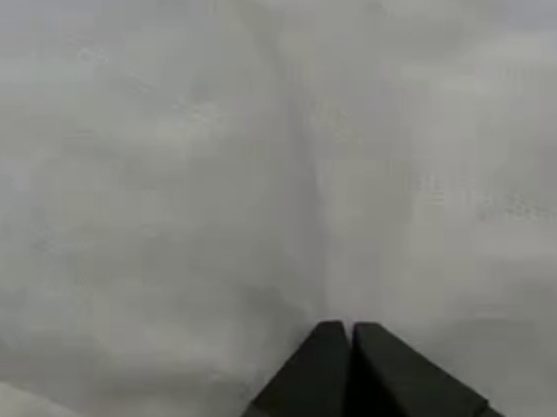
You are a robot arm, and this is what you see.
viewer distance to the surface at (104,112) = 0.12m.
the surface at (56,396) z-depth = 0.10m.
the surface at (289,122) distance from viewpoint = 0.13m.
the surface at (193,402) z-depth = 0.10m.
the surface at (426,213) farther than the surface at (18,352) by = 0.03m.
